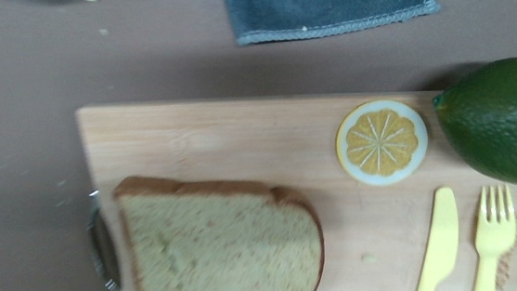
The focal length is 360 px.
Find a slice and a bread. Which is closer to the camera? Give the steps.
Slice: at (381, 141), depth ≈ 23.5 cm
Bread: at (223, 248), depth ≈ 26.0 cm
Depths: 23.5 < 26.0
Answer: slice
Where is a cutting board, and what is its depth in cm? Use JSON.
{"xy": [278, 139], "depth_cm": 24.3}
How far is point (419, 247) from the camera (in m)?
0.267
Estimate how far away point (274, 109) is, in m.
0.235
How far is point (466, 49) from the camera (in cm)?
22.3
